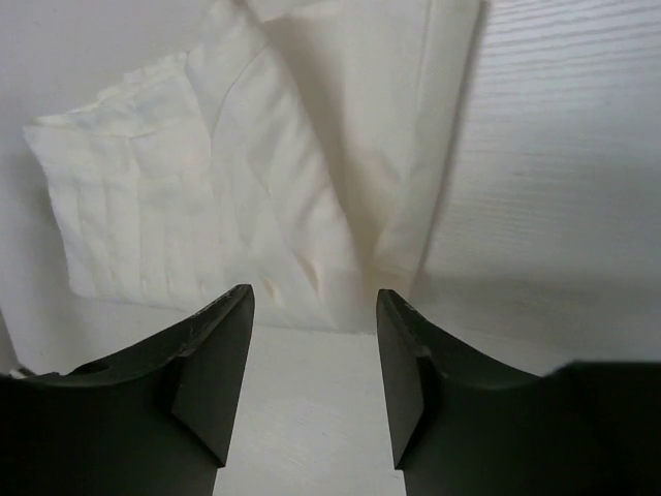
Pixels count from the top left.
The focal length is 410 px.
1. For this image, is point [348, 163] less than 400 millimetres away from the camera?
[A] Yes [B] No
A
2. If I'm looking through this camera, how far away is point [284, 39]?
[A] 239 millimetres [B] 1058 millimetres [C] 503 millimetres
A
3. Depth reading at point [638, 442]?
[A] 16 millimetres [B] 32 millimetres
B
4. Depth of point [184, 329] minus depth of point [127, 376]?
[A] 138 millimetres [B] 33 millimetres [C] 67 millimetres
B
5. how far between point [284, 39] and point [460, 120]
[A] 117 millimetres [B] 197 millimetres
A
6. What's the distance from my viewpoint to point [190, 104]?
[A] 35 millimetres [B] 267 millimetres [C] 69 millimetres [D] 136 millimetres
B
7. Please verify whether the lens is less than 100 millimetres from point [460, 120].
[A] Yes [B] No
B
